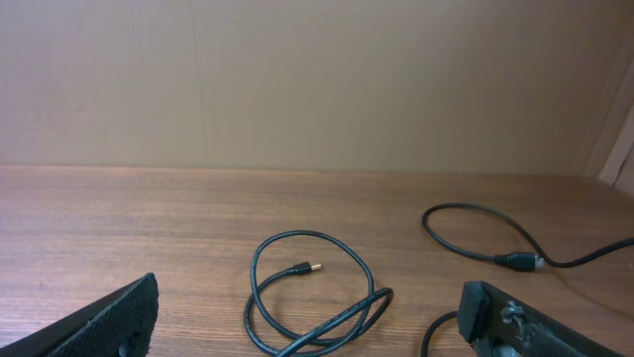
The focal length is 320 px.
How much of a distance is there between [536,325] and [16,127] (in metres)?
0.842

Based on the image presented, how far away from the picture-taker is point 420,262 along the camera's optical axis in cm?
39.1

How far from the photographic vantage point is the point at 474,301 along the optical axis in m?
0.091

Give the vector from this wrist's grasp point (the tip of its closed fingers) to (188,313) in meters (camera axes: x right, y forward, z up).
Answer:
(-0.123, 0.221, -0.100)

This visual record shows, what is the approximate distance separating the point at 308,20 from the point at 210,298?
17.20 inches

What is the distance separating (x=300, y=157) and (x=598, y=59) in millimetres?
536

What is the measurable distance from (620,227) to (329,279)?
1.458 feet

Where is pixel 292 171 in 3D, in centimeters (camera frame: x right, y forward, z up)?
(-4.1, 62.5, 1.2)

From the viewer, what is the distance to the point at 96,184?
563 mm

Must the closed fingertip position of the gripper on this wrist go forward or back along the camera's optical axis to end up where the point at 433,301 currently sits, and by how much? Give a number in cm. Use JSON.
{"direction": "forward", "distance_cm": 23.9}

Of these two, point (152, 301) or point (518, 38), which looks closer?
point (152, 301)

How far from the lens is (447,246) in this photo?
416 mm

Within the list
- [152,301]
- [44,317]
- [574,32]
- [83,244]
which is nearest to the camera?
[152,301]

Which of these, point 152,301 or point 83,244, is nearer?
point 152,301

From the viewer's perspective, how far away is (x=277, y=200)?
0.520m

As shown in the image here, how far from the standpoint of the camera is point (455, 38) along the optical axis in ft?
1.725

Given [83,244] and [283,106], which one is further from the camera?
[283,106]

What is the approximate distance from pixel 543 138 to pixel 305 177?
1.479 feet

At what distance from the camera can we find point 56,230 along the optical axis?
43.8 cm

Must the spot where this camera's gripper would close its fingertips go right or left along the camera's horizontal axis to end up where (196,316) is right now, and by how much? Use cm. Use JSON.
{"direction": "left", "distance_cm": 11.5}

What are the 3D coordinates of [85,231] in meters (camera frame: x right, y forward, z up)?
(-0.313, 0.437, -0.074)

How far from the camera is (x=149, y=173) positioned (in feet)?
1.996

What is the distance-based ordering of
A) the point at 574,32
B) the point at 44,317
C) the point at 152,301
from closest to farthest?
the point at 152,301 → the point at 44,317 → the point at 574,32

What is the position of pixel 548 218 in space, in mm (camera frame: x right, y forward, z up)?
(355, 481, -62)

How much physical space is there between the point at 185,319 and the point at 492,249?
0.375 m

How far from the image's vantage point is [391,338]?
0.294 m

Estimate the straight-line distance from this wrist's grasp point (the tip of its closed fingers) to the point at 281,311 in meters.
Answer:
0.248
